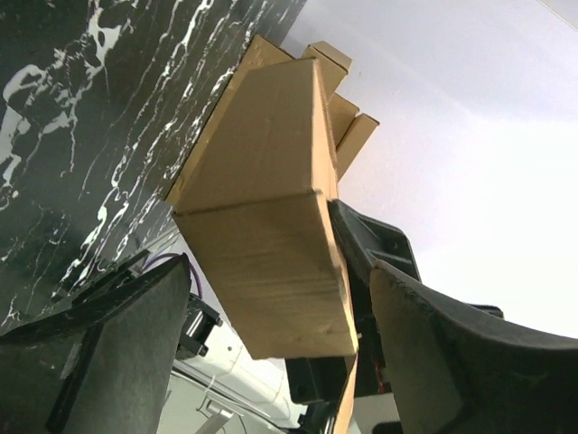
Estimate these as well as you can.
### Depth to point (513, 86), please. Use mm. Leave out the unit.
711

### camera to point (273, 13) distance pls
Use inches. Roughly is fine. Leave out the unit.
18

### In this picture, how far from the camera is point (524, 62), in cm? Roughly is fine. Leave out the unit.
70

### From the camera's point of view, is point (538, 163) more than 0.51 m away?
Yes.

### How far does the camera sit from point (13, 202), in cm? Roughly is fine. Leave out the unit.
19

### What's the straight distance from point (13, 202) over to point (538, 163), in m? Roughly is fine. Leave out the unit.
0.89

